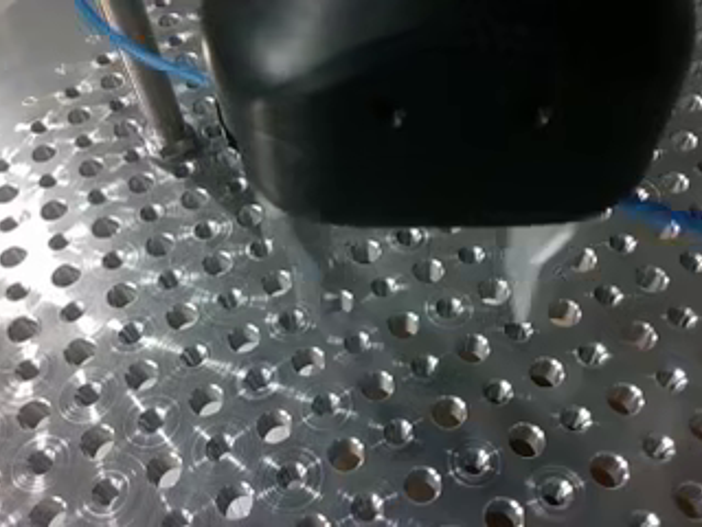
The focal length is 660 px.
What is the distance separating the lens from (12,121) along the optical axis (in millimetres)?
248

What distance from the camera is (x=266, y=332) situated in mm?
188

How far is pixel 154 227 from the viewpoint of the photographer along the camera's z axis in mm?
213

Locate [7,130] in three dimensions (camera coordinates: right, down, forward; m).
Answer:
(-0.122, -0.047, 0.245)

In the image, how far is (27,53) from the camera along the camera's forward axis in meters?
0.271

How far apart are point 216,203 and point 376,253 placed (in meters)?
0.056

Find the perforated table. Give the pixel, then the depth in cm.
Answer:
(229, 438), 17.0 cm

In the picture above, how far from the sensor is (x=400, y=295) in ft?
0.628

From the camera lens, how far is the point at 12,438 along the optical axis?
0.174 metres

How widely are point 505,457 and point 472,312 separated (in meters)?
0.042

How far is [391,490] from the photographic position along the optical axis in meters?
0.159

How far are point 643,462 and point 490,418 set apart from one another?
0.038 metres

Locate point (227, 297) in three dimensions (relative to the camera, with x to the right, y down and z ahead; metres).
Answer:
(-0.036, 0.010, 0.196)

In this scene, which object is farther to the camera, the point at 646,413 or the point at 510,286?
the point at 510,286

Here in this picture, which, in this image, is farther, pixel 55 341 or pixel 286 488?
pixel 55 341

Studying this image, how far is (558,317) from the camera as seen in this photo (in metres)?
0.183

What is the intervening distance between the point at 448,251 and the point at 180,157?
0.098m
